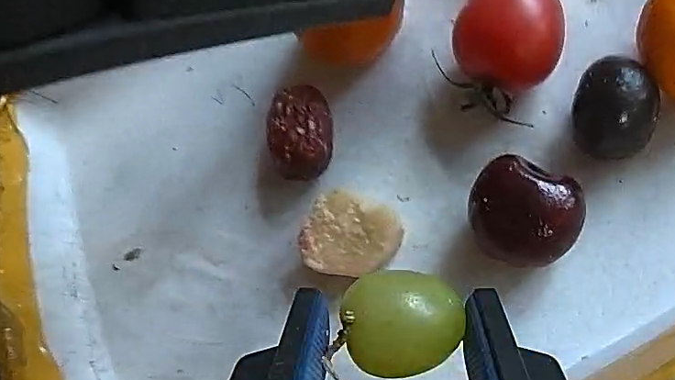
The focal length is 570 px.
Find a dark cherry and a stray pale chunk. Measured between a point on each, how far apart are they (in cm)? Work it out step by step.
Dark cherry: pixel (525, 214), depth ≈ 13.3 cm
Stray pale chunk: pixel (352, 234), depth ≈ 15.0 cm
Difference in the image plane ≈ 4.3 cm
Depth difference = 15.0 − 13.3 = 1.7 cm
Total distance = √(difference in the image plane² + depth difference²) = √(4.3² + 1.7²) = 4.6 cm
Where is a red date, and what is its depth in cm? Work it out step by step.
Location: (301, 127)
Edges: (299, 84), (299, 179)
Apparent span = 179 − 84 = 95 px
Physical span ≈ 2.9 cm
Distance from the camera = focal length × physical span ÷ apparent span = 570 × 2.9 ÷ 95 = 17.4 cm
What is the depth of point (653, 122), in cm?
13.6
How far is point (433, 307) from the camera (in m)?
0.11
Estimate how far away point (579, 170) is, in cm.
15.3
